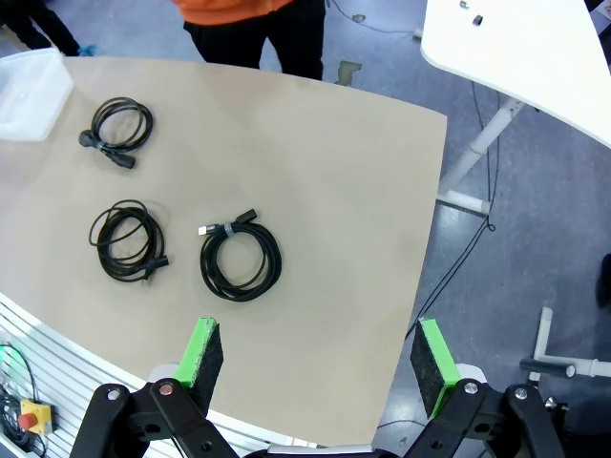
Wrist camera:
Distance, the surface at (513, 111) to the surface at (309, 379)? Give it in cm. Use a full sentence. The direct distance between the surface at (513, 111) and the surface at (309, 379) works out to 84.9 cm.
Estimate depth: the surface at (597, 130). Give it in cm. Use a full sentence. The range from the camera to the surface at (597, 130) is 59.1 cm.
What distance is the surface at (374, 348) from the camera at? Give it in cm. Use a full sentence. Relative to the camera, the surface at (374, 348) sits at a depth of 49.6 cm.
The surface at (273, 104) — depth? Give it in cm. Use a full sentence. Seen from the camera, the surface at (273, 104) lies at a depth of 59.9 cm.
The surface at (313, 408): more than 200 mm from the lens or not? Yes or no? yes
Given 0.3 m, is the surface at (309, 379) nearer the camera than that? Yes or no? no
